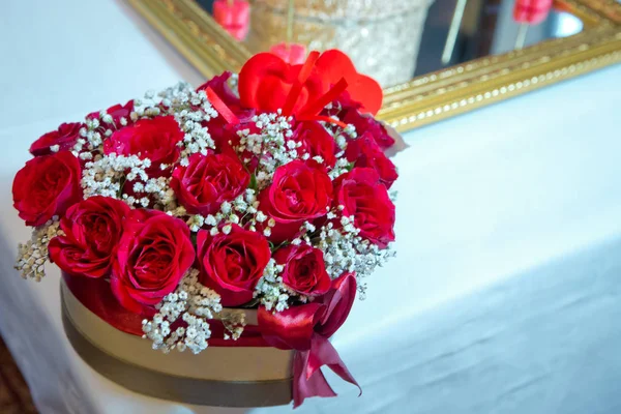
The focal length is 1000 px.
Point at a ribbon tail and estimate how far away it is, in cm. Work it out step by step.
Position in the image: (314, 374)
Opposite edges: (293, 406), (333, 347)
Size in the image = sqrt((333 - 293)**2 + (406 - 347)**2) = 71 px
Real size ~ 4.7 cm
Depth = focal length * real size / size in the image = 1000 * 4.7 / 71 = 66.2 cm
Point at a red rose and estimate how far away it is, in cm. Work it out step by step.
Position in the image: (150, 259)
Opposite edges: (129, 311), (168, 215)
Size in the image = sqrt((168 - 129)**2 + (311 - 215)**2) = 104 px
Real size ~ 6.3 cm
Depth = focal length * real size / size in the image = 1000 * 6.3 / 104 = 60.6 cm
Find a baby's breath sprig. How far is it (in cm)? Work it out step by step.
Position in the image: (188, 313)
Opposite edges: (153, 348), (213, 291)
Size in the image = sqrt((213 - 153)**2 + (348 - 291)**2) = 83 px
Real size ~ 5.1 cm
Depth = focal length * real size / size in the image = 1000 * 5.1 / 83 = 61.4 cm
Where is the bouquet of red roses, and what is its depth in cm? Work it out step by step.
Position in the image: (220, 209)
Opposite edges: (28, 225), (391, 184)
Size in the image = sqrt((391 - 28)**2 + (225 - 184)**2) = 365 px
Real size ~ 24.0 cm
Depth = focal length * real size / size in the image = 1000 * 24.0 / 365 = 65.8 cm
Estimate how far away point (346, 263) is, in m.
0.656
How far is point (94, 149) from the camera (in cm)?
69.4
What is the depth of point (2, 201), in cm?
83.3
